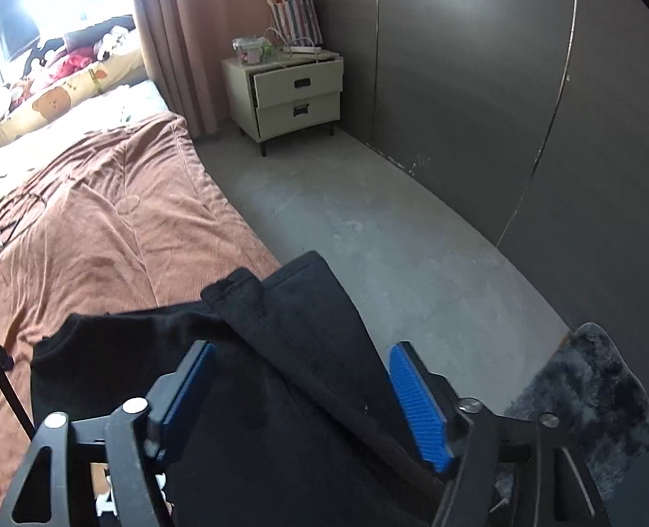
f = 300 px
closer to viewer pixel (x=309, y=199) vs pixel (x=259, y=157) = pixel (x=309, y=199)
distant one of pixel (x=233, y=71), pixel (x=506, y=436) = pixel (x=233, y=71)
estimated depth of pixel (x=259, y=28) (centimeters) = 122.0
